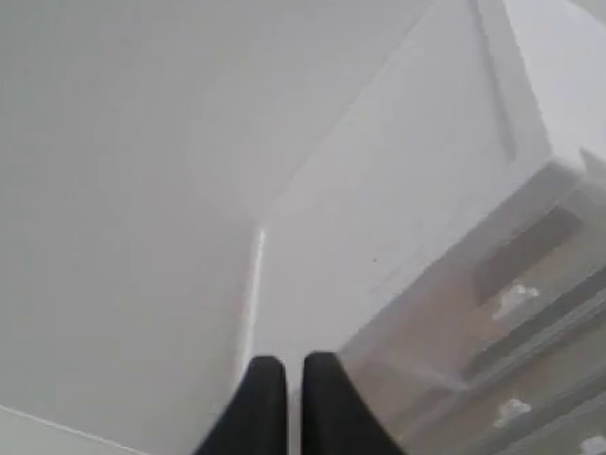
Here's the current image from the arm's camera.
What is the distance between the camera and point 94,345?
About 85 centimeters.

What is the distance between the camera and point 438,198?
About 39 centimeters.

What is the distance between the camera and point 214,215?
About 69 centimeters.

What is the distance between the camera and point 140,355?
About 86 centimeters.

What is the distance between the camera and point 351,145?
About 57 centimeters.

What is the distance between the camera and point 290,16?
About 54 centimeters.

